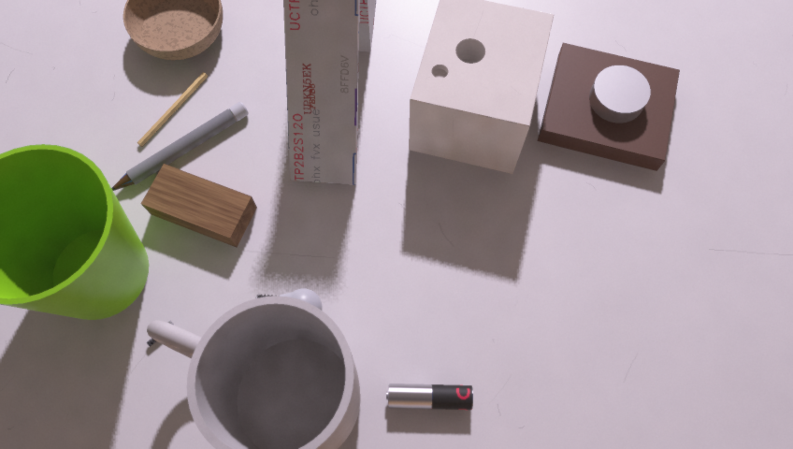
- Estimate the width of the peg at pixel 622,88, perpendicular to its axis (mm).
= 38
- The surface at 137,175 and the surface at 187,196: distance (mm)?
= 45
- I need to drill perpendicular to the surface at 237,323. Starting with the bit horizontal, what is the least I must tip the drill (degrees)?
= 0
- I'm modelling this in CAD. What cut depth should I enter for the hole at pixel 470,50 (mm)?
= 21
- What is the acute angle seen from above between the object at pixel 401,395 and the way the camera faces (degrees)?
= 88
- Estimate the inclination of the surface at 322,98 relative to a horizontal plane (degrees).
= 50
